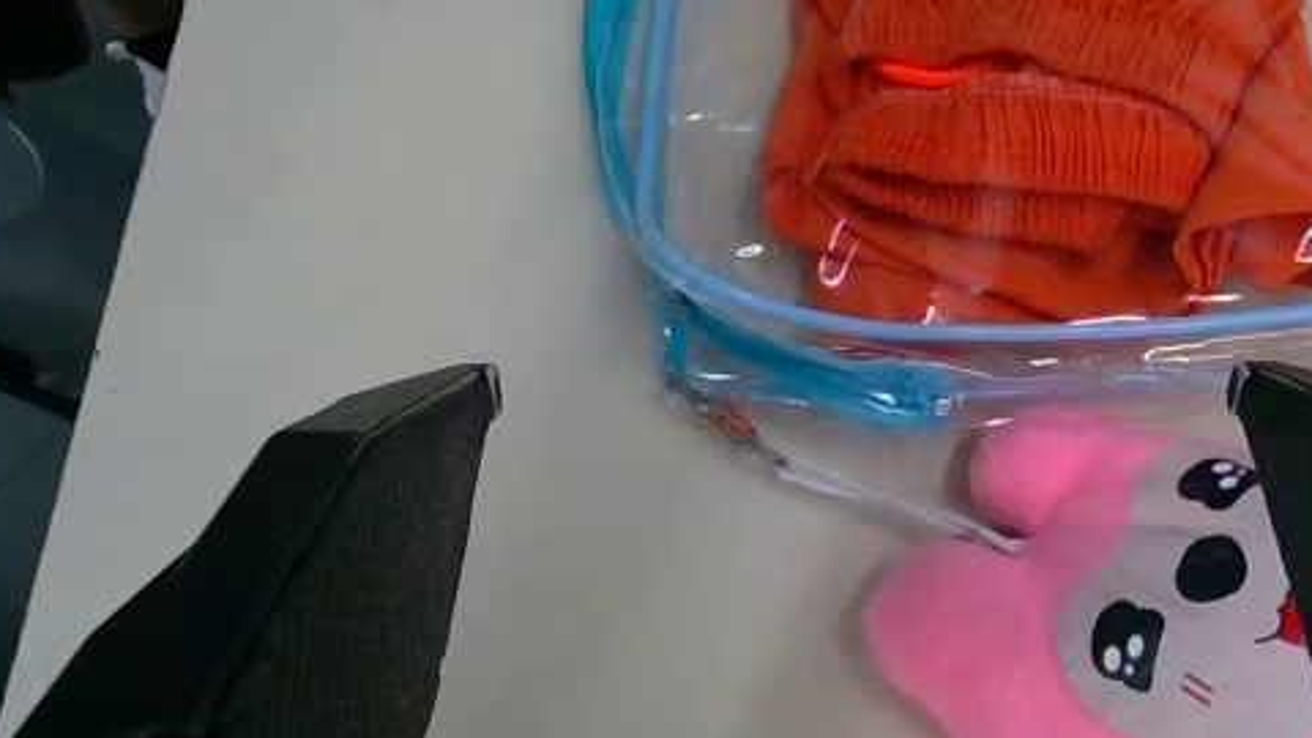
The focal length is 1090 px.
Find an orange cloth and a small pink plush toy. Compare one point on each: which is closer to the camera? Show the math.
Orange cloth: at (1053, 99), depth ≈ 25.5 cm
Small pink plush toy: at (1113, 673), depth ≈ 18.6 cm
Depths: 18.6 < 25.5
Answer: small pink plush toy
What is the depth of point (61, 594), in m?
0.224
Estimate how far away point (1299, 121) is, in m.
0.267
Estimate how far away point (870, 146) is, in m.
0.251
